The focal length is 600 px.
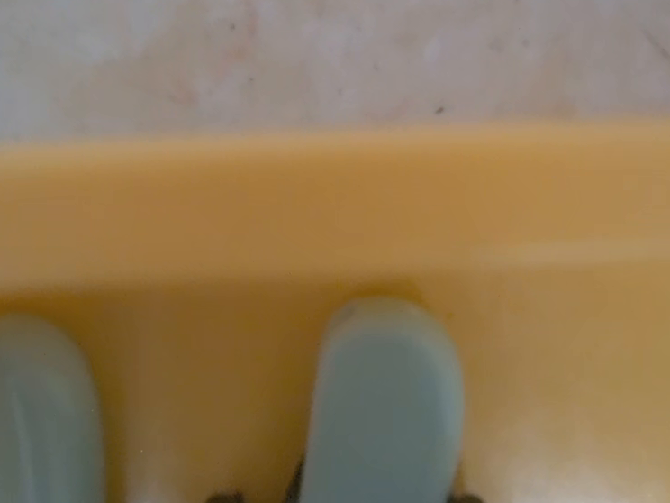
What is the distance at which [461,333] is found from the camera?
0.090m

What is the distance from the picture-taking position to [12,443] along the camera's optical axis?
87 mm

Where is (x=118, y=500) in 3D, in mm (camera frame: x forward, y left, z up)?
(96, 33, -34)

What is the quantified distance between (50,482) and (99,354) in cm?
1.7

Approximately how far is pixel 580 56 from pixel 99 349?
0.079m

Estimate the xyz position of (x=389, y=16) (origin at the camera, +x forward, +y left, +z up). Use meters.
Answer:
(0.080, -0.007, 0.030)

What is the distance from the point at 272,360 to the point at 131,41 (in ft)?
0.153

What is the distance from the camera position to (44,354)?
0.086m

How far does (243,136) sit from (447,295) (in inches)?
1.40

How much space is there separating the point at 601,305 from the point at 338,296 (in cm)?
3.7

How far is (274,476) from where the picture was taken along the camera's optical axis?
9.6 cm

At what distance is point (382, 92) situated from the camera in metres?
0.082

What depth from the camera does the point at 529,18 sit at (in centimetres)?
8.0

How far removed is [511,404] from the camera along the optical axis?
93 millimetres

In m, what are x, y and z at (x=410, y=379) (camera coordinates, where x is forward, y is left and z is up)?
(0.085, -0.010, -0.015)

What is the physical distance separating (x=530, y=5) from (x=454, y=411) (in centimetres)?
5.3

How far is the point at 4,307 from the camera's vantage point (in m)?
0.089

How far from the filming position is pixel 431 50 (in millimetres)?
81
